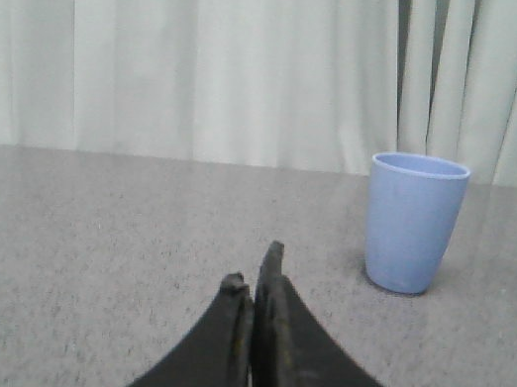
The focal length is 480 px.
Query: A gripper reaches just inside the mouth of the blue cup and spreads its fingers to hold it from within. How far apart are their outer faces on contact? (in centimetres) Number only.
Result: 7.3
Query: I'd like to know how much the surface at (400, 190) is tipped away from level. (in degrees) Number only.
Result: 86
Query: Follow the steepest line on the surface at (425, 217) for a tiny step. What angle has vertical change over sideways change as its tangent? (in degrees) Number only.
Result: 84
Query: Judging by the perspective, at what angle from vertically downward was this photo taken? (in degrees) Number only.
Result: 74
